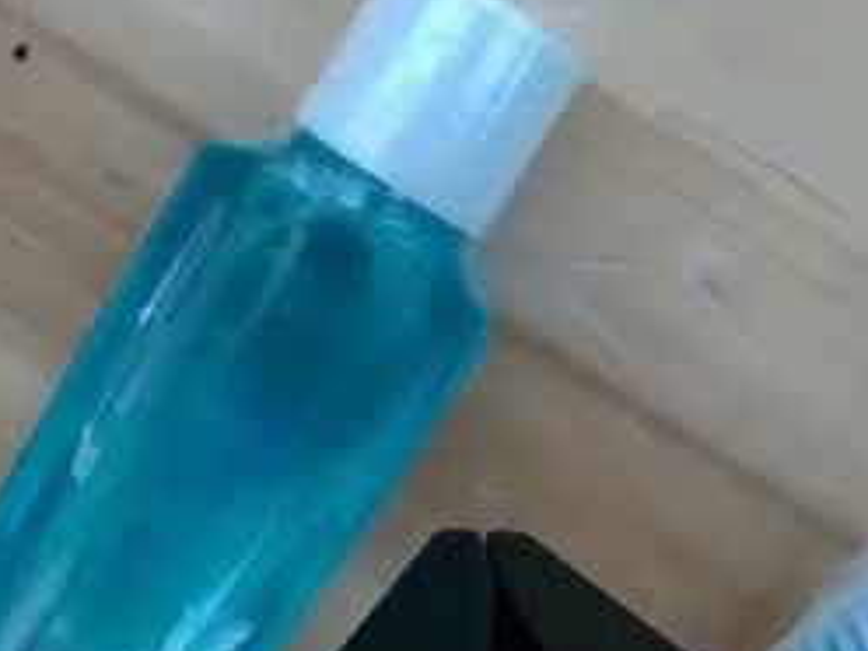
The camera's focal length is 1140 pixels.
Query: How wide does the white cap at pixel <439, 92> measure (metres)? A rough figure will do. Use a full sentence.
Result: Measured across, the white cap at pixel <439, 92> comes to 0.02 m.
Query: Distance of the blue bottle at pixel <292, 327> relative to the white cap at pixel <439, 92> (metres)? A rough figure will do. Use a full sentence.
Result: The real-world distance between the white cap at pixel <439, 92> and the blue bottle at pixel <292, 327> is approximately 0.03 m.
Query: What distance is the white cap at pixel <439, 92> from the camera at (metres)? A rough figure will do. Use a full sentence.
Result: The image puts the white cap at pixel <439, 92> at a depth of 0.11 m.
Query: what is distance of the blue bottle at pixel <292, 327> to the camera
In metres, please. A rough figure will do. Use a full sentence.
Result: The depth of the blue bottle at pixel <292, 327> is 0.11 m.
